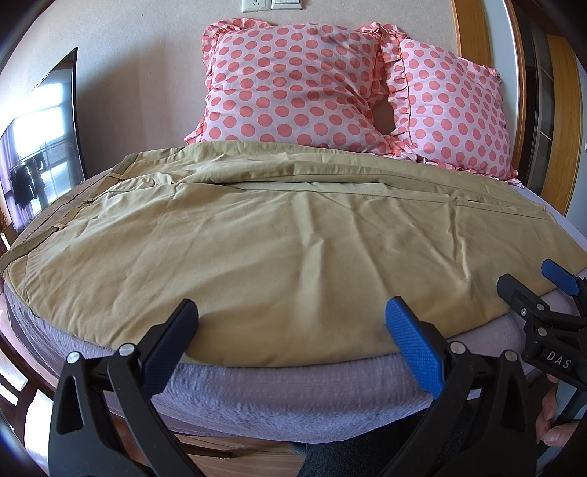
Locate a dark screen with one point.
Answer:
[44,140]

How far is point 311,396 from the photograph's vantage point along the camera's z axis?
79mm

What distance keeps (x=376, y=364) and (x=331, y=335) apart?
0.03 m

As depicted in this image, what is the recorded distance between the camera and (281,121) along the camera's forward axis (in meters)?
0.40

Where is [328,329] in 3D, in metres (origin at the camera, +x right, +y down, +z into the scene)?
(0.018, 0.043, 0.106)

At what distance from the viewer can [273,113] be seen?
1.310ft

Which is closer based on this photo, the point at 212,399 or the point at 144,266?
the point at 212,399

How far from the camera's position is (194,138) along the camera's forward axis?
1.480 ft

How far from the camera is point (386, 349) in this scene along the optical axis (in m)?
0.09

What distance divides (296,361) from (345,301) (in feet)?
0.15

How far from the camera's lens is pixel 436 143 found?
0.40 meters

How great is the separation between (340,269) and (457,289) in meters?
0.08

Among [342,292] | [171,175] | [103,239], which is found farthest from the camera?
[171,175]

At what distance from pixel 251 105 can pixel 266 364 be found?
45.7cm

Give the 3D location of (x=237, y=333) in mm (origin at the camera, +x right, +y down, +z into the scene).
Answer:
(-27, 45, 104)

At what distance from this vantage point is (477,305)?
0.10m

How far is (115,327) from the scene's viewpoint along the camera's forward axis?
94 mm

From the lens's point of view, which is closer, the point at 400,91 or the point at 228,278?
the point at 228,278
